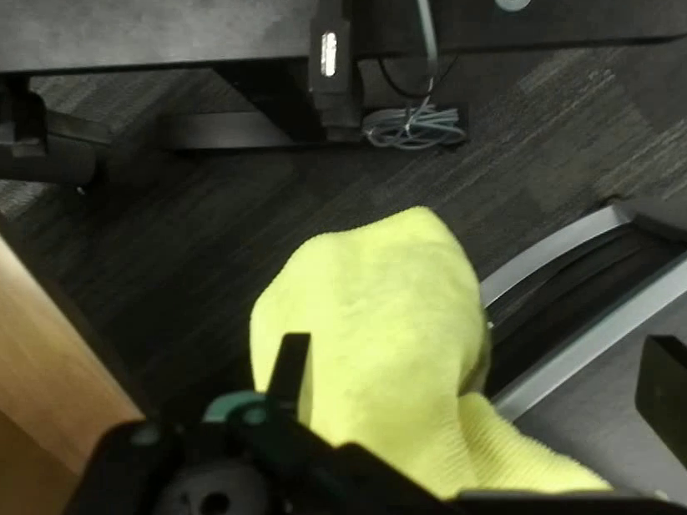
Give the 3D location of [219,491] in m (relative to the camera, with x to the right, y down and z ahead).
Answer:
(-0.023, 0.043, 0.111)

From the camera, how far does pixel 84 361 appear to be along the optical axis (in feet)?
1.90

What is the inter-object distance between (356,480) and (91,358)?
0.55 meters

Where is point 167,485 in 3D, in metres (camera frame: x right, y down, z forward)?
(-0.029, 0.038, 0.102)

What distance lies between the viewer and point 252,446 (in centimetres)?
10.6

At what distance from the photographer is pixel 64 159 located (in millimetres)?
1152

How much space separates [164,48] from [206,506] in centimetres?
29.2

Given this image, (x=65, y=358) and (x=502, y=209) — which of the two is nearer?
(x=65, y=358)

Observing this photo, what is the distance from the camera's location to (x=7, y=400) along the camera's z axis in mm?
588

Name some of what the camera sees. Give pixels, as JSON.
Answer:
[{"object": "towel", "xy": [384, 320]}]

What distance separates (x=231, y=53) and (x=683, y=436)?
0.947ft

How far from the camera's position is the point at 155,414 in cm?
59.5

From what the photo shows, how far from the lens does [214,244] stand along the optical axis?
131.4 cm

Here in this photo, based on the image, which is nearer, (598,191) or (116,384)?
(116,384)

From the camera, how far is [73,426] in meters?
0.58

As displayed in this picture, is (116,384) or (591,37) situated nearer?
(591,37)

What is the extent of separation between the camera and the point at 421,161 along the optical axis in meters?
1.27

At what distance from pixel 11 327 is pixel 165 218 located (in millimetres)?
752
